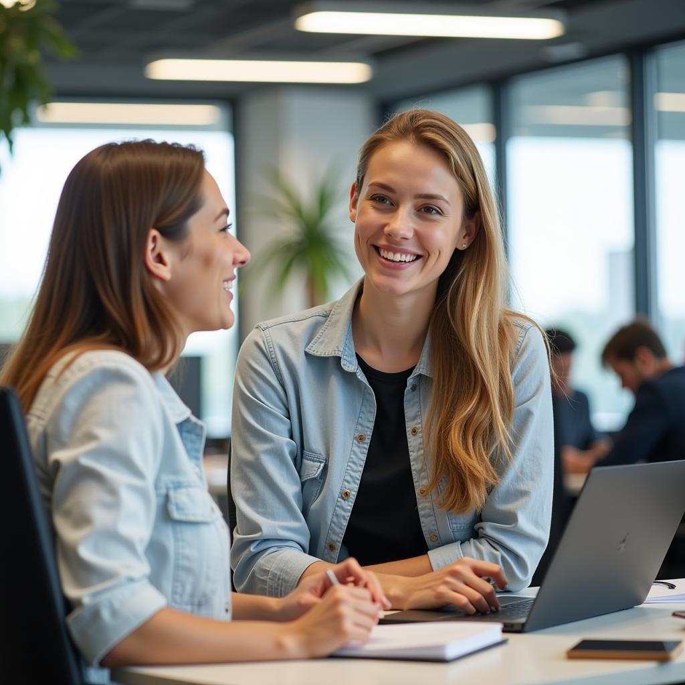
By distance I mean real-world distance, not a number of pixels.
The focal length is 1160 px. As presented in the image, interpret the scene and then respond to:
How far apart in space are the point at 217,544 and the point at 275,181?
7.07 m

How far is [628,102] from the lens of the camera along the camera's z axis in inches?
277

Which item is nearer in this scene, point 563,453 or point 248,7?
point 563,453

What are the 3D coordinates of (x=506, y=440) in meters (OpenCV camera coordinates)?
(0.30, 0.18, 2.12)

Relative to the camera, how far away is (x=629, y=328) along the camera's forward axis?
17.9ft

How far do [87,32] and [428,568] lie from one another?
592 cm

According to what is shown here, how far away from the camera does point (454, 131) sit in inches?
88.1

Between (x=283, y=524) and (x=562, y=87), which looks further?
(x=562, y=87)

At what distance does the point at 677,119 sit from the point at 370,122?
2.86 meters

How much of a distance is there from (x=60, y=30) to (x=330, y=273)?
5.69 metres

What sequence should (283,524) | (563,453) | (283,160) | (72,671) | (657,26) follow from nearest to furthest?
(72,671) → (283,524) → (563,453) → (657,26) → (283,160)

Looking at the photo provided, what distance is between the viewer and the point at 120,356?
4.78 ft

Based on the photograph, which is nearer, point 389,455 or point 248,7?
point 389,455

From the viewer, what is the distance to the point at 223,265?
1670 mm

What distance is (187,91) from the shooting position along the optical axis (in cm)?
894

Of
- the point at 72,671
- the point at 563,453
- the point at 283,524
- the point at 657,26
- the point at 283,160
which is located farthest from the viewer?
the point at 283,160

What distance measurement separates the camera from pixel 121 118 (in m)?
8.88

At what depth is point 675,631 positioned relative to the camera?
1.70m

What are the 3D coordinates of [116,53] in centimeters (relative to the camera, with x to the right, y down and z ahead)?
(-150, -192, 770)

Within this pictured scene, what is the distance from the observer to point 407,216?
7.20 ft

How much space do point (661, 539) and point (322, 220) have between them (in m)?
6.65

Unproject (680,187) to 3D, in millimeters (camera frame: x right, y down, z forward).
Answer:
(1968, -901, 6734)

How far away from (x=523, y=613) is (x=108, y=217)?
0.85m
